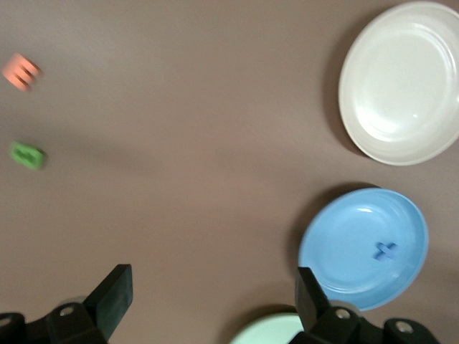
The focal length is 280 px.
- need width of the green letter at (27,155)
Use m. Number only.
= 0.025
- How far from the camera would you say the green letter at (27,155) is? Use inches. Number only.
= 13.2
